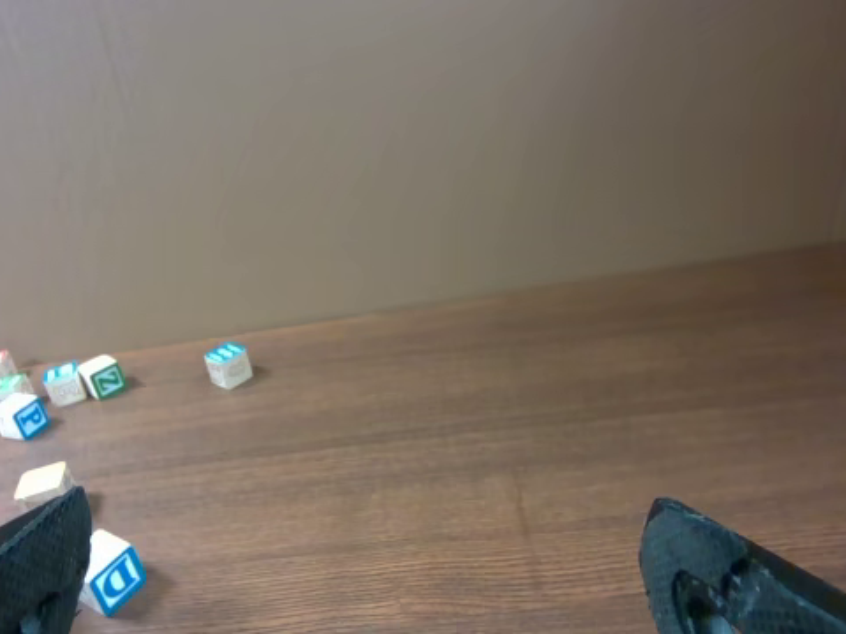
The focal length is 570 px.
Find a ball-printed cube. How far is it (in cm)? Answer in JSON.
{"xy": [22, 420], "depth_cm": 50.1}
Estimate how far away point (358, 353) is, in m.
0.553
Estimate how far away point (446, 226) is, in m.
0.599
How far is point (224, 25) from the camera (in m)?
0.518
